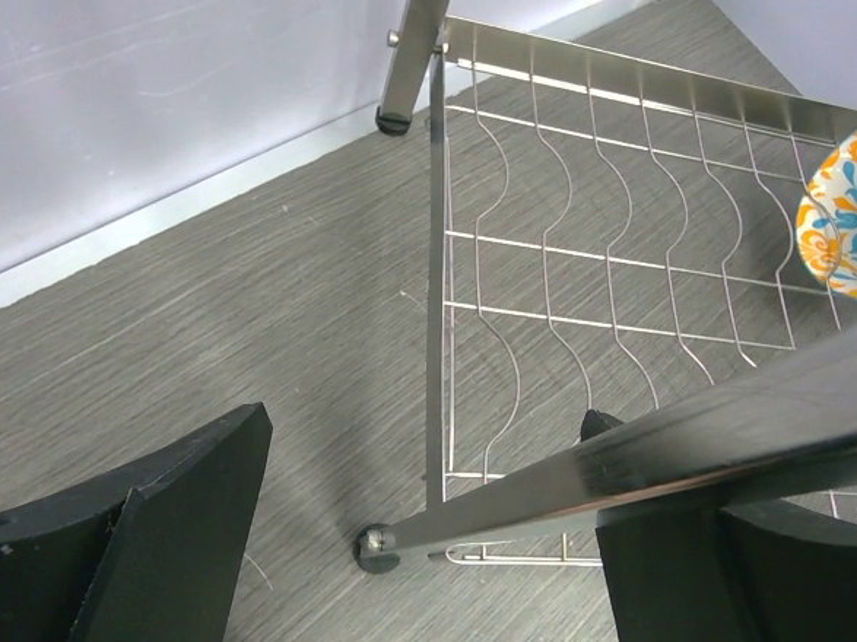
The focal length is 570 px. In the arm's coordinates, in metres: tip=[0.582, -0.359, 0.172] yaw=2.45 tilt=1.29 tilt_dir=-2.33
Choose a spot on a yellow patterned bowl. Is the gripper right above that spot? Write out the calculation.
Yellow patterned bowl: pixel (847, 218)
Spot straight below the gripper: (357, 501)
Error right in the image ≈ 0.301 m
Error up in the image ≈ 0.183 m
Image right, in the arm's axes = (cos(yaw), sin(yaw)) = (cos(2.45), sin(2.45)) = (-0.770, 0.638)
Image up, in the arm's axes = (-sin(yaw), cos(yaw)) = (-0.638, -0.770)
Move = error right × image right + error up × image up = 0.301 × (-0.770, 0.638) + 0.183 × (-0.638, -0.770) = (-0.349, 0.051) m
Goal = tip + move = (0.582, -0.359) + (-0.349, 0.051) = (0.233, -0.308) m
Length of the move = √((-0.349)² + 0.051²) = 0.353 m
Lined up (within 0.02 m)? 0.353 ≥ 0.02, so no
